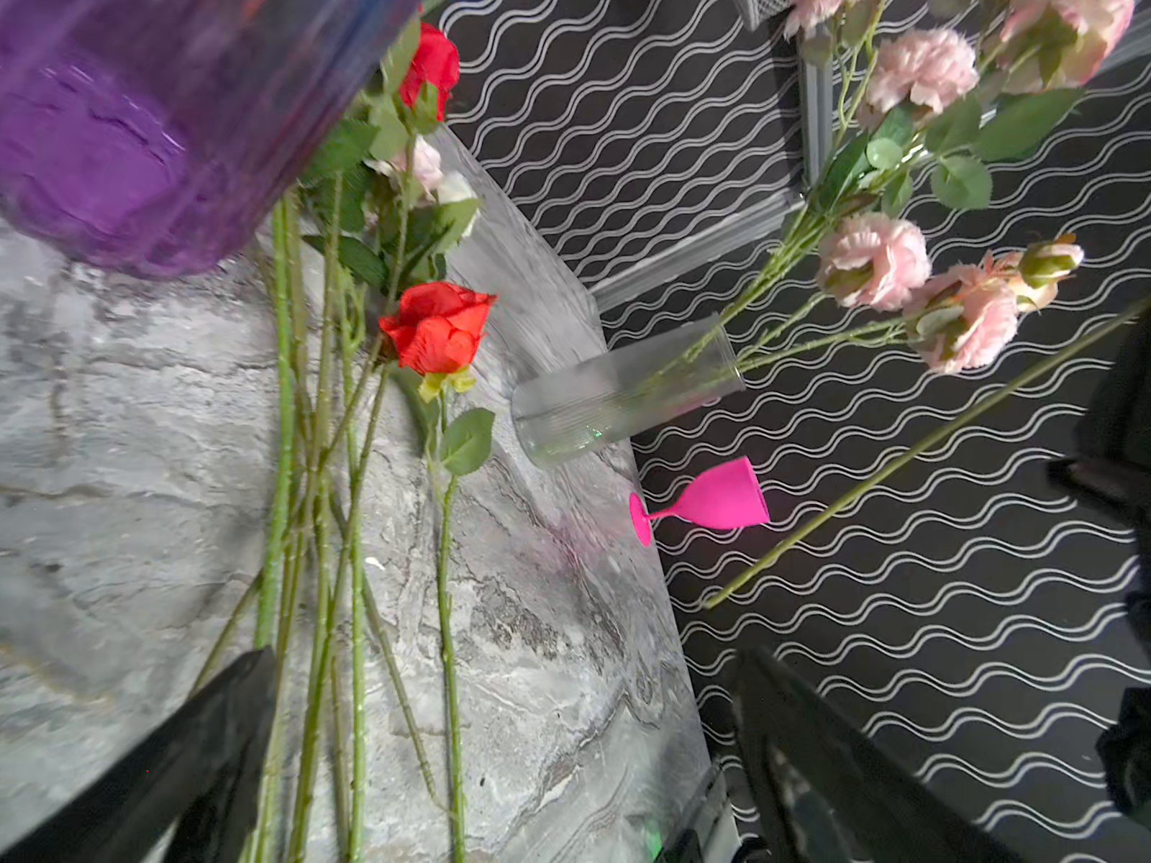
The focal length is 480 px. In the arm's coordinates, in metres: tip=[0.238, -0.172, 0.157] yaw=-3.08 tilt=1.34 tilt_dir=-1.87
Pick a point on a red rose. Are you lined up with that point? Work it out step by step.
Red rose: at (437, 329)
Going straight down, the gripper lands at: (119, 742)
Gap right in the image ≈ 0.054 m
Gap up in the image ≈ 0.192 m
Image right, in the arm's axes = (cos(yaw), sin(yaw)) = (cos(-3.08), sin(-3.08)) = (-0.998, -0.062)
Image up, in the arm's axes = (-sin(yaw), cos(yaw)) = (0.062, -0.998)
Move = gap right × image right + gap up × image up = 0.054 × (-0.998, -0.062) + 0.192 × (0.062, -0.998) = (-0.042, -0.195) m
Goal = tip + move = (0.238, -0.172) + (-0.042, -0.195) = (0.196, -0.367) m
Distance to move = √((-0.042)² + (-0.195)²) = 0.199 m
Lined up (within 0.02 m)? 0.199 ≥ 0.02, so no
